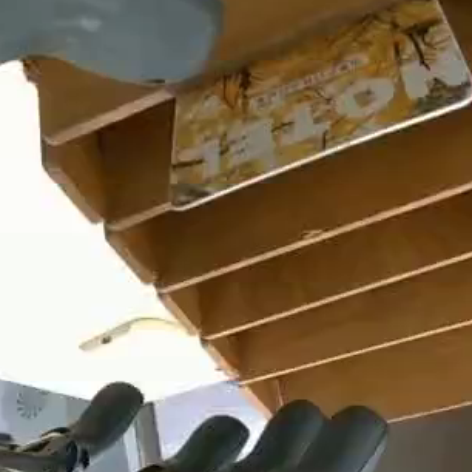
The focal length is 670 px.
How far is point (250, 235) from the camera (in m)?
0.18
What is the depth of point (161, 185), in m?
0.17
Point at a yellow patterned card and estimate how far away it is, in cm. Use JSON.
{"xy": [321, 91], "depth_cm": 12.0}
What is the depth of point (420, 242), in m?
0.19
